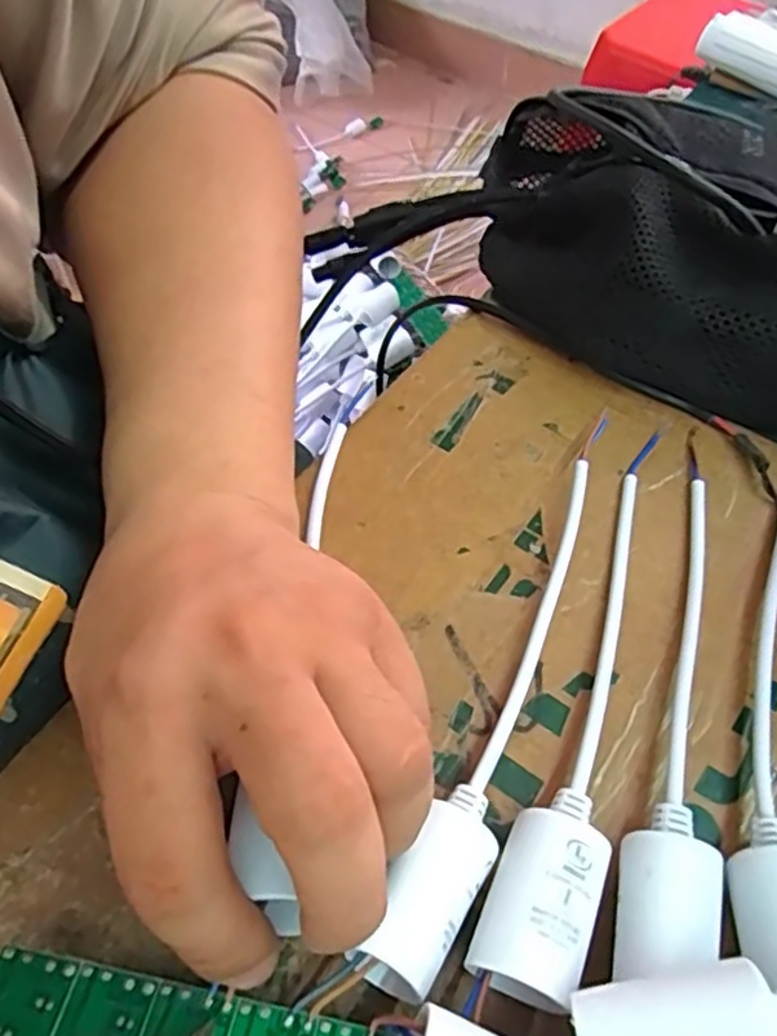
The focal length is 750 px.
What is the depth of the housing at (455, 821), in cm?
24.4
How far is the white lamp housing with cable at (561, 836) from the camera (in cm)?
24.4
